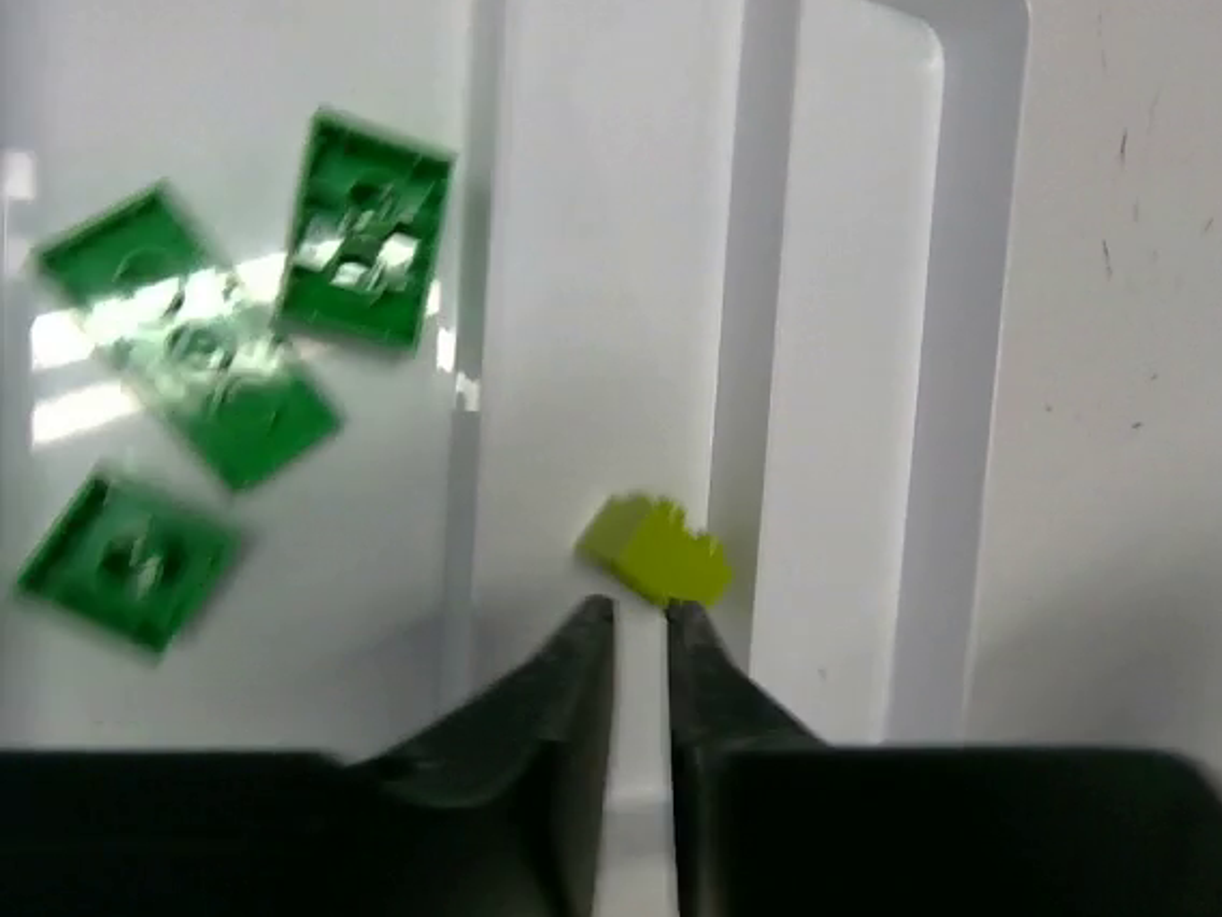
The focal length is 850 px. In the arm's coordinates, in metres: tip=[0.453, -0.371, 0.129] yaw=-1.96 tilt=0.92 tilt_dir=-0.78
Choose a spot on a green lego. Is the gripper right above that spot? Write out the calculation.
Green lego: pixel (168, 315)
Spot straight below the gripper: (503, 564)
Offset right in the image ≈ -0.079 m
Offset up in the image ≈ 0.062 m
Image right, in the arm's axes = (cos(yaw), sin(yaw)) = (cos(-1.96), sin(-1.96)) = (-0.379, -0.925)
Image up, in the arm's axes = (-sin(yaw), cos(yaw)) = (0.925, -0.379)
Move = offset right × image right + offset up × image up = -0.079 × (-0.379, -0.925) + 0.062 × (0.925, -0.379) = (0.087, 0.050) m
New position = tip + move = (0.453, -0.371) + (0.087, 0.050) = (0.540, -0.321) m
Distance to move = √(0.087² + 0.050²) = 0.100 m
Lined up (within 0.02 m)? 0.100 ≥ 0.02, so no
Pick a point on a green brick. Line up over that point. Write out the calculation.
Green brick: pixel (371, 192)
Spot straight below the gripper: (503, 564)
Offset right in the image ≈ -0.036 m
Offset up in the image ≈ 0.090 m
Image right, in the arm's axes = (cos(yaw), sin(yaw)) = (cos(-1.96), sin(-1.96)) = (-0.379, -0.925)
Image up, in the arm's axes = (-sin(yaw), cos(yaw)) = (0.925, -0.379)
Move = offset right × image right + offset up × image up = -0.036 × (-0.379, -0.925) + 0.090 × (0.925, -0.379) = (0.097, -0.001) m
New position = tip + move = (0.453, -0.371) + (0.097, -0.001) = (0.550, -0.372) m
Distance to move = √(0.097² + (-0.001)²) = 0.097 m
Already lined up (within 0.02 m)? 0.097 ≥ 0.02, so no
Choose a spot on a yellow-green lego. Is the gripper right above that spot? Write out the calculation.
Yellow-green lego: pixel (637, 537)
Spot straight below the gripper: (503, 564)
Offset right in the image ≈ 0.028 m
Offset up in the image ≈ 0.008 m
Image right, in the arm's axes = (cos(yaw), sin(yaw)) = (cos(-1.96), sin(-1.96)) = (-0.379, -0.925)
Image up, in the arm's axes = (-sin(yaw), cos(yaw)) = (0.925, -0.379)
Move = offset right × image right + offset up × image up = 0.028 × (-0.379, -0.925) + 0.008 × (0.925, -0.379) = (-0.003, -0.029) m
New position = tip + move = (0.453, -0.371) + (-0.003, -0.029) = (0.450, -0.400) m
Distance to move = √((-0.003)² + (-0.029)²) = 0.029 m
Lined up (within 0.02 m)? 0.029 ≥ 0.02, so no
